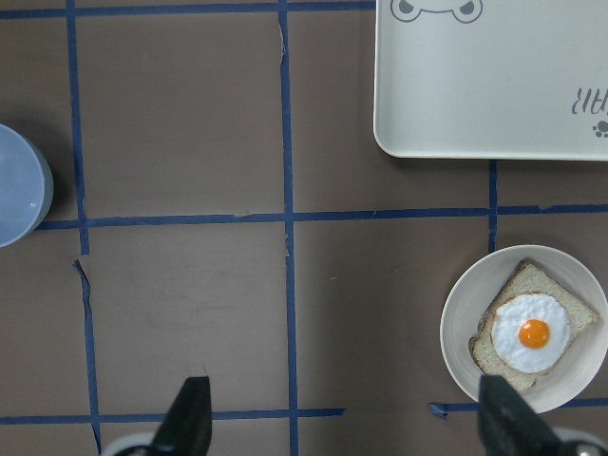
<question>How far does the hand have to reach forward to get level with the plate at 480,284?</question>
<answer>Around 35.8 cm forward.</answer>
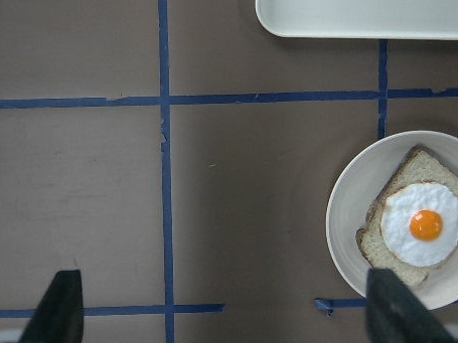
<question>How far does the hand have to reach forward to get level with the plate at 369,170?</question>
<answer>Around 35.6 cm forward.</answer>
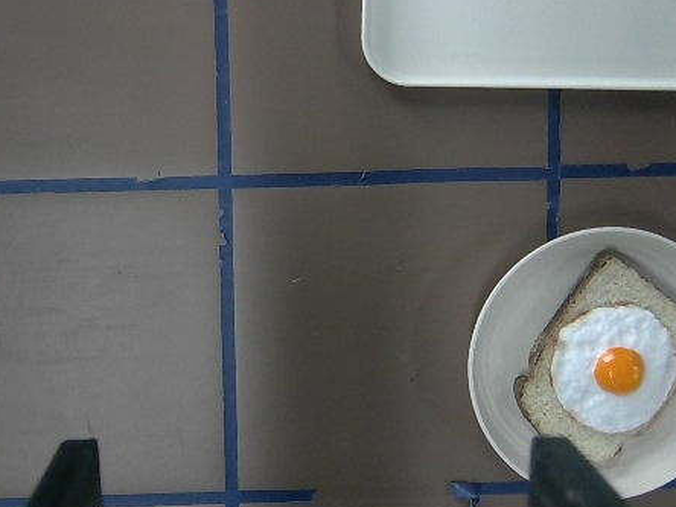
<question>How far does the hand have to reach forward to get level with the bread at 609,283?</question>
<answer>Around 34.3 cm forward.</answer>
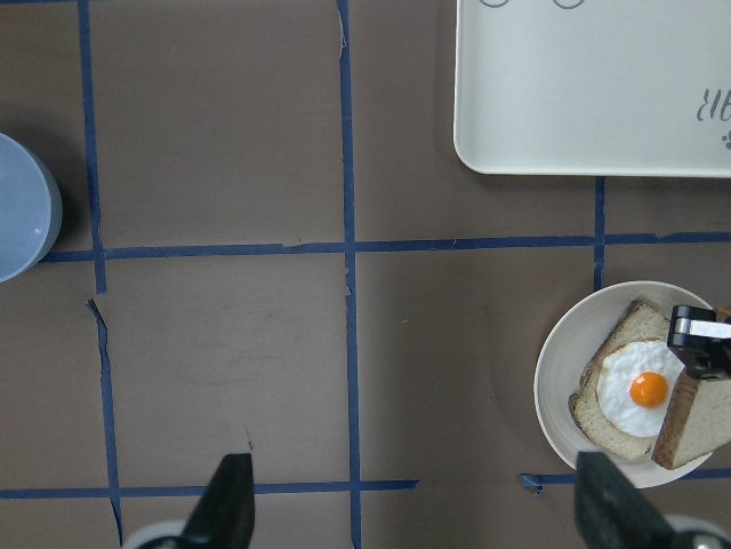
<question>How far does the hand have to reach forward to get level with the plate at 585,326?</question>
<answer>Around 35.3 cm forward.</answer>
